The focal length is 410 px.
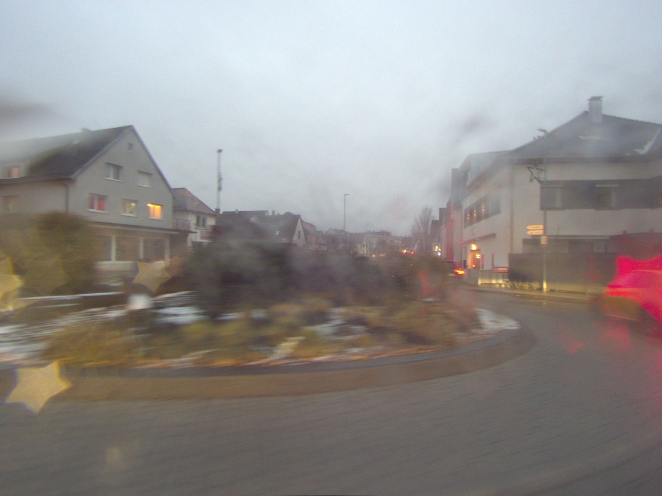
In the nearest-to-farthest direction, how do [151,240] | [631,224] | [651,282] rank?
[651,282]
[631,224]
[151,240]

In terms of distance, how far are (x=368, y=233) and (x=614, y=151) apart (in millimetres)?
47063

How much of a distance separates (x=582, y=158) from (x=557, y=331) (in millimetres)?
20436

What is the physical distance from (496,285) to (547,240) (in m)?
4.01

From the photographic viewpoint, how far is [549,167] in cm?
2470

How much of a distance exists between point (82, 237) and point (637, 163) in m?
28.4

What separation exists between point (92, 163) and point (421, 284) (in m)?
32.2

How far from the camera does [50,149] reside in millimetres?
35740

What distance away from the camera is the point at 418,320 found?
649 cm

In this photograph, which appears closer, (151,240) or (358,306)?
(358,306)

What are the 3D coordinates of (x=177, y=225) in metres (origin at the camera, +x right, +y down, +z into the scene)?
(-15.25, -2.10, 40.42)

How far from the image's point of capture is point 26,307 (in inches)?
253

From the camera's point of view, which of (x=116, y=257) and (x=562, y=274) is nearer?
(x=562, y=274)

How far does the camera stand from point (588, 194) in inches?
957

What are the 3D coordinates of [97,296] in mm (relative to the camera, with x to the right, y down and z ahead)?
(-4224, 849, 7343)

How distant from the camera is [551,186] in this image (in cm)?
2482

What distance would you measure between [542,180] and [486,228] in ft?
18.3

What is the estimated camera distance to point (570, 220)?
24.5m

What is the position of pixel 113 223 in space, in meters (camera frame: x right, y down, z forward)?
(-18.85, -2.02, 35.34)

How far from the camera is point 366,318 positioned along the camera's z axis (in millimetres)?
6642

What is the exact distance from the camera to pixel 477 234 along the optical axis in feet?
104

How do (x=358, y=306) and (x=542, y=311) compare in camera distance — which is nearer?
(x=358, y=306)

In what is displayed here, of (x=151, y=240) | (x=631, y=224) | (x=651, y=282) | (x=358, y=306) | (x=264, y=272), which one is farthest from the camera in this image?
(x=151, y=240)
